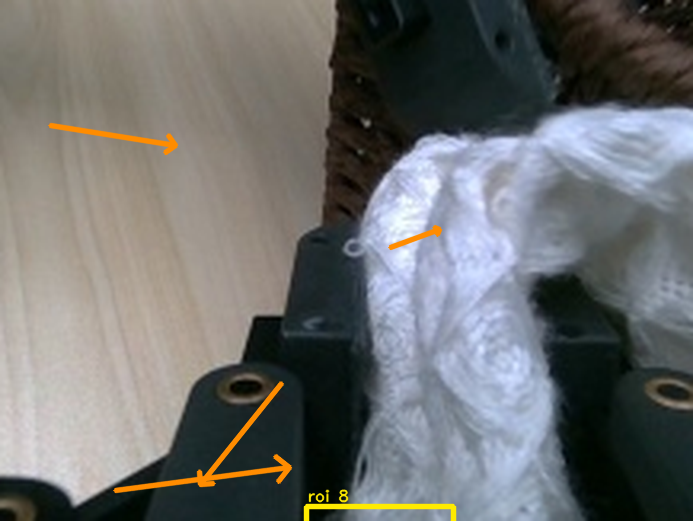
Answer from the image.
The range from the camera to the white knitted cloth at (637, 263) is 7.9 centimeters.
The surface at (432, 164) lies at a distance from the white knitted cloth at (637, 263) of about 2.7 centimeters.
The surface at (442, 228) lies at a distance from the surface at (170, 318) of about 13.5 centimeters.
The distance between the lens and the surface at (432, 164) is 8.6 centimeters.
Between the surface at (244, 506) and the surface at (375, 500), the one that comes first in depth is the surface at (244, 506).
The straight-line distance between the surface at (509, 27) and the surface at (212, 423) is 6.1 centimeters.
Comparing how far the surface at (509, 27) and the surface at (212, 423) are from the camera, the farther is the surface at (509, 27).
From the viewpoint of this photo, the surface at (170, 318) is 20.0 centimeters away.
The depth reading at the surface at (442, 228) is 8.1 centimeters.
